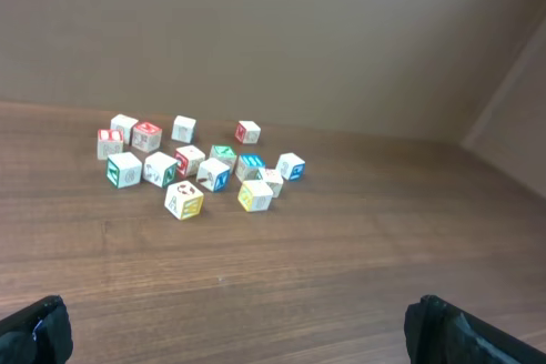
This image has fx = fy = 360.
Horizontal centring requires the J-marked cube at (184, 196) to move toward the right.
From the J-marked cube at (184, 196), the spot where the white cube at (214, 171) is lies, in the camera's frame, 2.8 centimetres to the right, 3.1 centimetres up and 6.5 centimetres forward.
